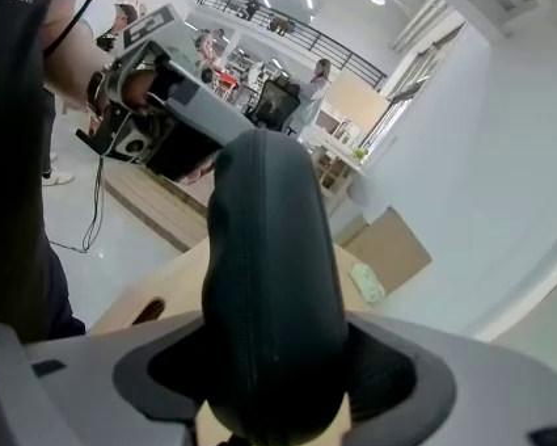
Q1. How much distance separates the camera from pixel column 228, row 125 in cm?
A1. 13.1

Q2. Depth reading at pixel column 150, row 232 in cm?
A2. 120.9

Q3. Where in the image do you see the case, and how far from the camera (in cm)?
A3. column 268, row 290, 7.9 centimetres

